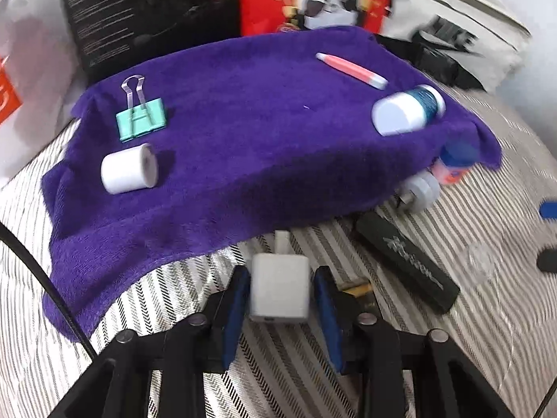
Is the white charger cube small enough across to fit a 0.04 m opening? yes
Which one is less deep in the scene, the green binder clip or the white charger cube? white charger cube
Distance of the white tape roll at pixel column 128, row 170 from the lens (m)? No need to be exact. 0.13
